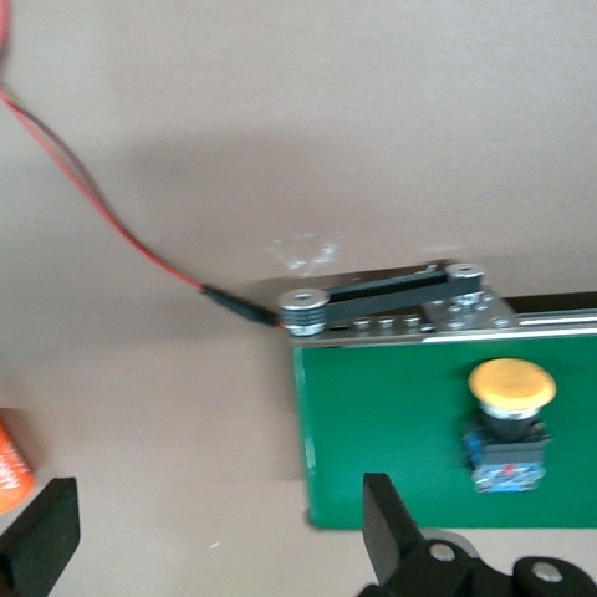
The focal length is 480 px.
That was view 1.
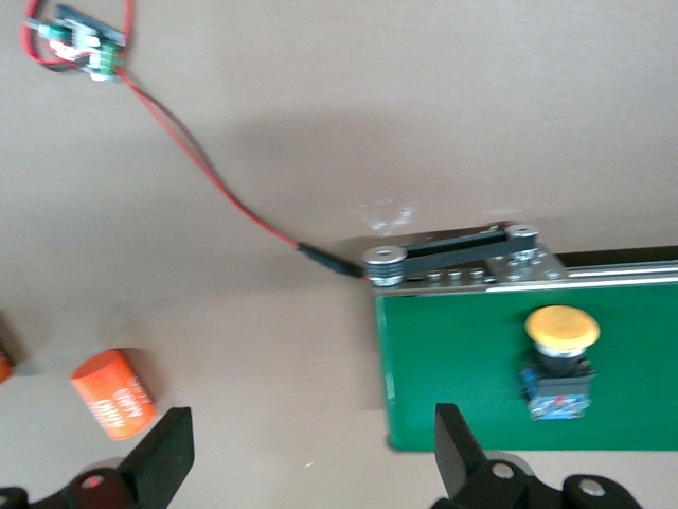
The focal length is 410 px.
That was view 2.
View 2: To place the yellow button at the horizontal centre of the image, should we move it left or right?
left
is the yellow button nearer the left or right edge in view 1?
right
